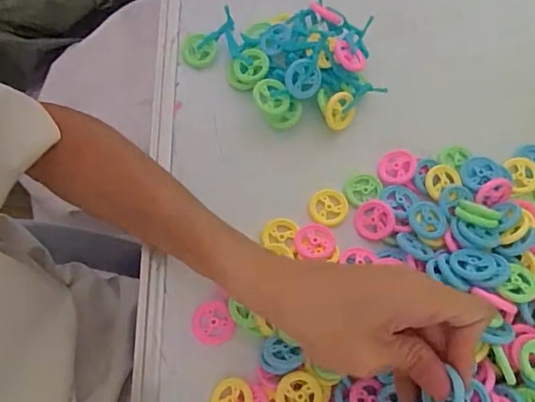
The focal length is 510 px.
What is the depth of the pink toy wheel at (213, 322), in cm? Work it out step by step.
Endpoints: (214, 300), (214, 345)
Real size ~ 3.1 cm
Apparent size = 345 - 300 = 45 px
Depth = focal length * real size / apparent size = 510 * 3.1 / 45 = 35.1 cm
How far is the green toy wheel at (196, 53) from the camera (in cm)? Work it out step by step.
Endpoints: (181, 50), (216, 50)
Real size ~ 3.1 cm
Apparent size = 216 - 181 = 35 px
Depth = focal length * real size / apparent size = 510 * 3.1 / 35 = 45.2 cm
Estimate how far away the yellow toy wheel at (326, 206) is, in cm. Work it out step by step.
Endpoints: (307, 208), (349, 208)
Real size ~ 3.2 cm
Apparent size = 349 - 307 = 42 px
Depth = focal length * real size / apparent size = 510 * 3.2 / 42 = 38.9 cm
